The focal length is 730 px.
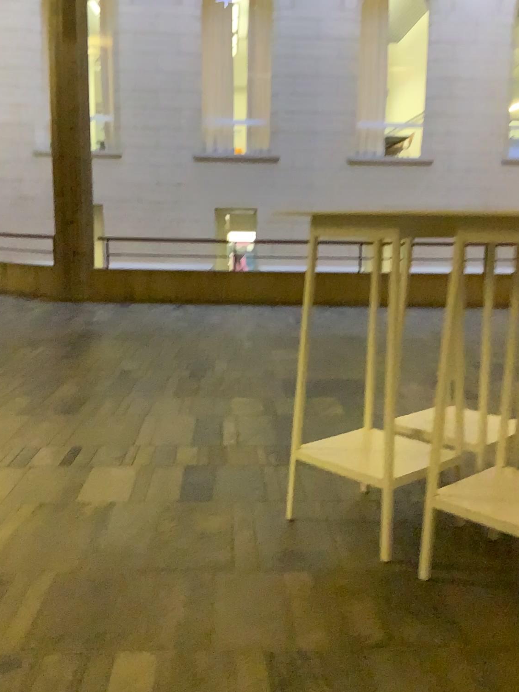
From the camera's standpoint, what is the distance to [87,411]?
439 cm

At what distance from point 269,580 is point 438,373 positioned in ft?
2.83

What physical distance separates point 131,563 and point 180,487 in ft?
2.38

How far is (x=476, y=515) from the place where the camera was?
2.25 meters

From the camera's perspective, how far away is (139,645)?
199 centimetres

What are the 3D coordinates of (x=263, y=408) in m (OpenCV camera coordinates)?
(0.02, 0.38, 4.49)

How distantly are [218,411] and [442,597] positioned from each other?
2.31m

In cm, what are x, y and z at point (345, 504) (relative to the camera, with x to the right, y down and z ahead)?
(36, 66, 303)

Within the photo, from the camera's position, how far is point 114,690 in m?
1.80

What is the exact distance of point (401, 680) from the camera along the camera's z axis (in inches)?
73.2

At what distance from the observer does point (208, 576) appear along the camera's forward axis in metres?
2.40

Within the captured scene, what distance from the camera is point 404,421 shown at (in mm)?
2978

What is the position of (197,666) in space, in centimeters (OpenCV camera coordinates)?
(-16, 83, 190)

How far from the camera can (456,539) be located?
106 inches

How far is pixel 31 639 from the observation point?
6.60ft
